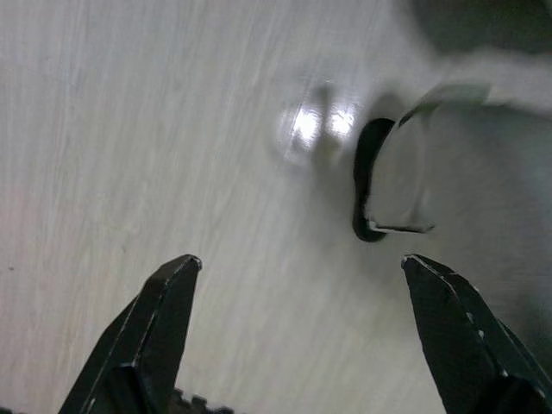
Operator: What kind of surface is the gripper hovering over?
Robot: It's a pale, slightly shiny surface with a wood-grain look.
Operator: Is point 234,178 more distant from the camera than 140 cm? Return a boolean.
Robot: false
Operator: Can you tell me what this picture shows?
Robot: Two black gripper fingers reach over a pale, streaky surface, where a curved see-through object with a black edge sits near some bright reflections.
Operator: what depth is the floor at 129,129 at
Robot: Roughly 60.4 cm.
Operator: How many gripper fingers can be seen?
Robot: Two fingers.
